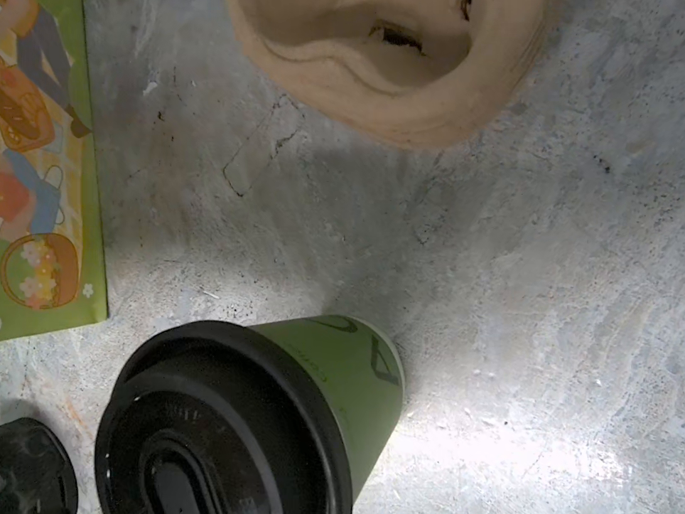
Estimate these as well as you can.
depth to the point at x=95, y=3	30.0 cm
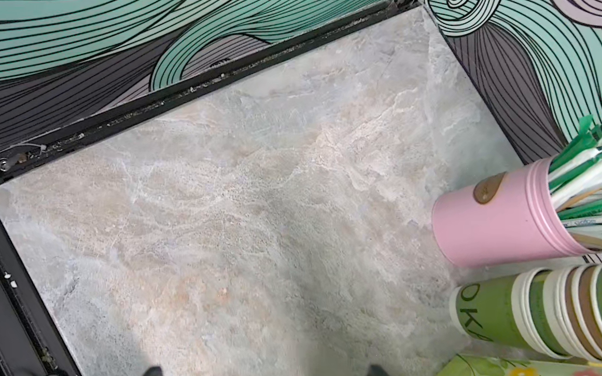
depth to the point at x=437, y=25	68.1 cm
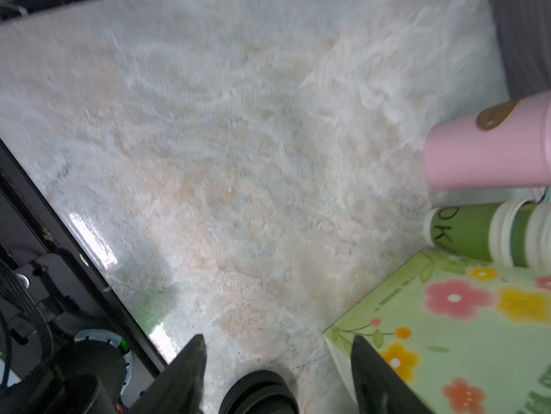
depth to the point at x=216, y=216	25.7 cm
